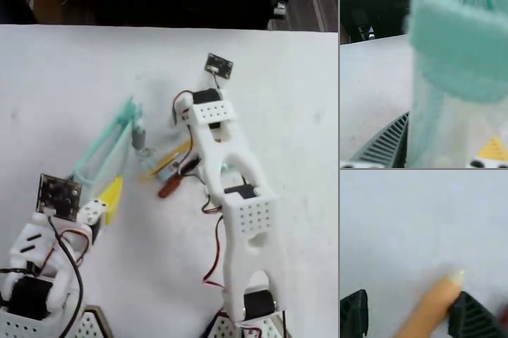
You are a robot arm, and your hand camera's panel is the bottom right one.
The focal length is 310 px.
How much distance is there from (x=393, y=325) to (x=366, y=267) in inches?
1.19

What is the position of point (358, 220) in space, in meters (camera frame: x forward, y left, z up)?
(0.134, 0.029, 0.015)

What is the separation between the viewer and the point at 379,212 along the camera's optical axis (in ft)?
0.440

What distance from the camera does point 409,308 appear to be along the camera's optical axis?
0.465ft

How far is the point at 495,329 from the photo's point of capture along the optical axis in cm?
10.8

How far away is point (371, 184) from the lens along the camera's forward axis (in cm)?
13.2

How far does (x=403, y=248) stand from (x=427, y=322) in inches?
1.37

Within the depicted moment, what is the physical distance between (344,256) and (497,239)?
67mm

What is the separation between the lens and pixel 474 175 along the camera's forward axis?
0.435 feet

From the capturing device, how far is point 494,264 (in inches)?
5.41

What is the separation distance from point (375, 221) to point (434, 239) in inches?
1.08

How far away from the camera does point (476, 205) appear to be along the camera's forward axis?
135 millimetres

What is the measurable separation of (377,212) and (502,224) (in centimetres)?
5.3

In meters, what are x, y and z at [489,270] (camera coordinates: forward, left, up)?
(0.138, -0.028, -0.007)

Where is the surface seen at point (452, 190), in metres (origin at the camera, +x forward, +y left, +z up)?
(0.134, -0.012, 0.027)

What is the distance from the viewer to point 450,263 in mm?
138

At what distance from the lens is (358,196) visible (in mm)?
132

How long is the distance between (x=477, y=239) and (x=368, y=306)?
0.057 meters
